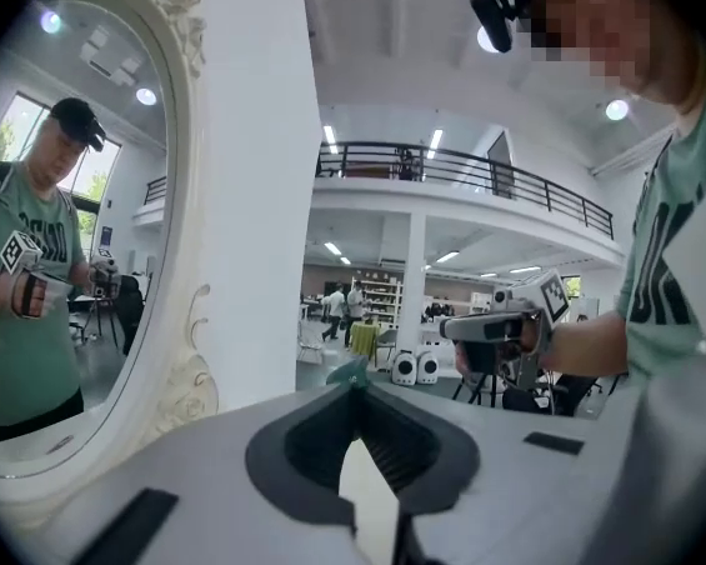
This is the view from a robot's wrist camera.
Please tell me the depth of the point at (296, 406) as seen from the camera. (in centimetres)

7.0 centimetres

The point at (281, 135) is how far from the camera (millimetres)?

490 millimetres

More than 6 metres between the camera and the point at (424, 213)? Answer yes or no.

no

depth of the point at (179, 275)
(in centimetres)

22.8 centimetres

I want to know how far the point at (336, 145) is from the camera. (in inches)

113.8 inches

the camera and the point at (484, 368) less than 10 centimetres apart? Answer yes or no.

no

